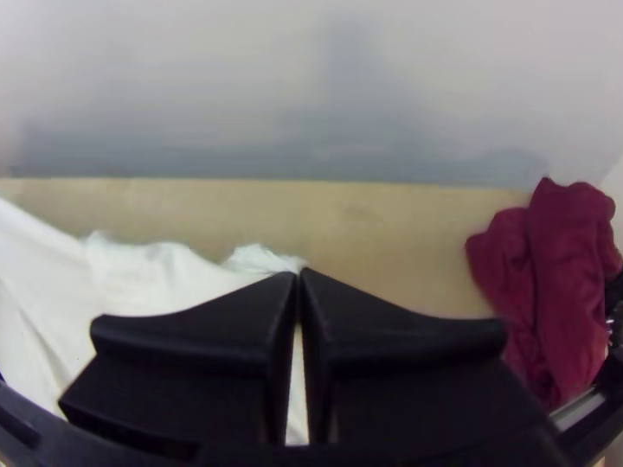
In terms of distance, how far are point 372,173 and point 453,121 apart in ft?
0.522

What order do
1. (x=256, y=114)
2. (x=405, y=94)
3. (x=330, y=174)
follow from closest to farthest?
(x=405, y=94), (x=256, y=114), (x=330, y=174)

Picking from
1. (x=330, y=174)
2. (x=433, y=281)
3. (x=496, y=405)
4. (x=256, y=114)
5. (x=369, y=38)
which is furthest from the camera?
(x=330, y=174)

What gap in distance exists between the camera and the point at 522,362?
0.192 metres

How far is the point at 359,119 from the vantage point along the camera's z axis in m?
0.388

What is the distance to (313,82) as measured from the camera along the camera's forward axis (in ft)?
1.121

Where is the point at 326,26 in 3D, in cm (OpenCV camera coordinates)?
(1.9, -23.1, 27.4)

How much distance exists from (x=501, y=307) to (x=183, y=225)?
1.063ft

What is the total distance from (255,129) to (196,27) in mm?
176

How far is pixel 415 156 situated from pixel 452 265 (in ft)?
0.756

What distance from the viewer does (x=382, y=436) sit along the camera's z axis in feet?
0.101

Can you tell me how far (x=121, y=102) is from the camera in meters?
0.364

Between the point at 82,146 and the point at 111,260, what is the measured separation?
14.46 inches

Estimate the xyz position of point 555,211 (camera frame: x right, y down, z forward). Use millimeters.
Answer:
(246, -13, 223)

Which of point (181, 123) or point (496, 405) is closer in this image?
point (496, 405)

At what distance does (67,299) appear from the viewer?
248 mm

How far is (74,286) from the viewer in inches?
10.10

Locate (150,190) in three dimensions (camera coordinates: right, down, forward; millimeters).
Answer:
(-196, -48, 322)

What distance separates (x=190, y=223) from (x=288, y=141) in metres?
0.207

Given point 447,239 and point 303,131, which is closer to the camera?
point 447,239

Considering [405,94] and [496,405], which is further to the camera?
[405,94]

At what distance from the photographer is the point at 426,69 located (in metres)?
0.310

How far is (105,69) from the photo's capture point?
1.018ft
